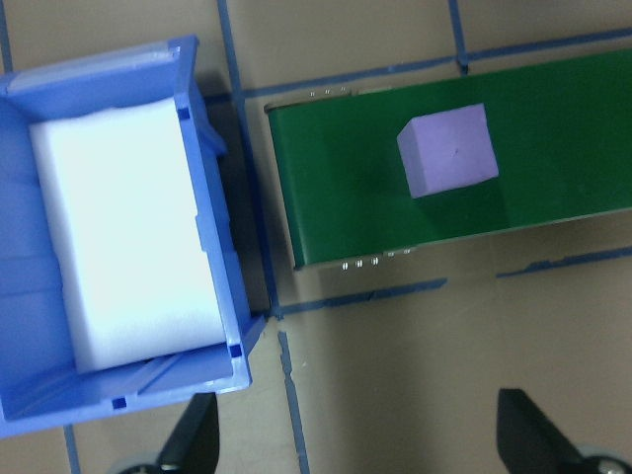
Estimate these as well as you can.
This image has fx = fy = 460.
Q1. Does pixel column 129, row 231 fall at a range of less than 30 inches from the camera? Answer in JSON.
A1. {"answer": true}

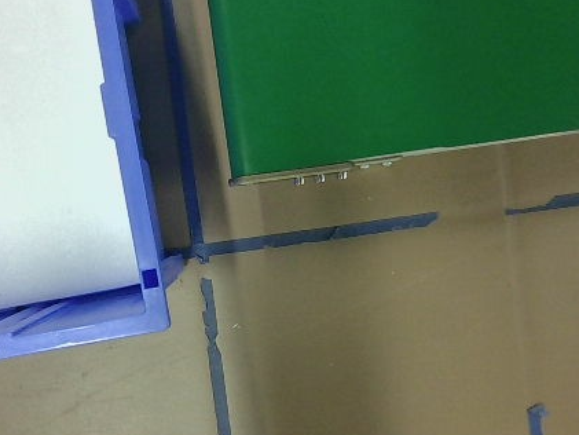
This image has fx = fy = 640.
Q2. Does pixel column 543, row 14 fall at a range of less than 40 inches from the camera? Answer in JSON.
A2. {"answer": true}

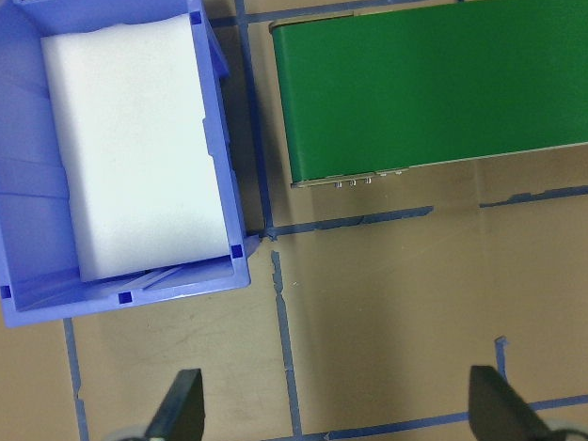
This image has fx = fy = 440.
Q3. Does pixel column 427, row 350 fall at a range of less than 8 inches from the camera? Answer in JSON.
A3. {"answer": false}

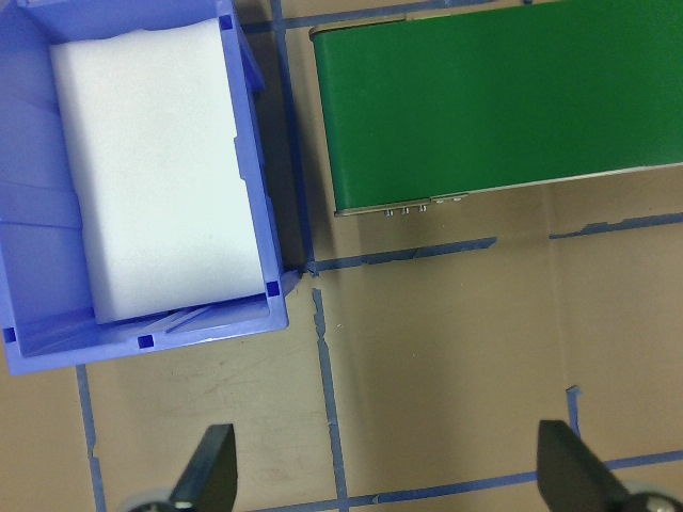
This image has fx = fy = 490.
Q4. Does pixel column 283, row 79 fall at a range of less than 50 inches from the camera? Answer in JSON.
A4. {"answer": true}

